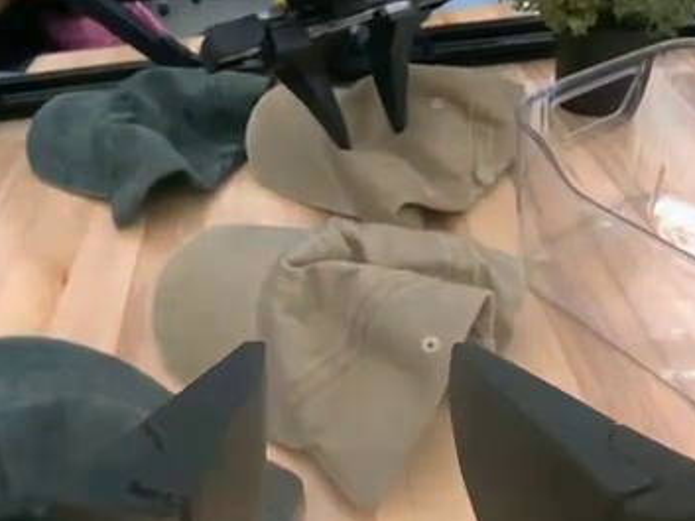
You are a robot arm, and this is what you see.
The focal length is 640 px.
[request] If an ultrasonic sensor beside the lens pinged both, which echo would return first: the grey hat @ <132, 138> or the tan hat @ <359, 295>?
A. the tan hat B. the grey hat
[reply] A
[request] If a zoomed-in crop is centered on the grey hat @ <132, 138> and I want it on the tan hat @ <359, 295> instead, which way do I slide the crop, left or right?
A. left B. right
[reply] B
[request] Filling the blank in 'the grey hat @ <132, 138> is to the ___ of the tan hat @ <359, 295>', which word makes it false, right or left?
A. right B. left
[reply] A
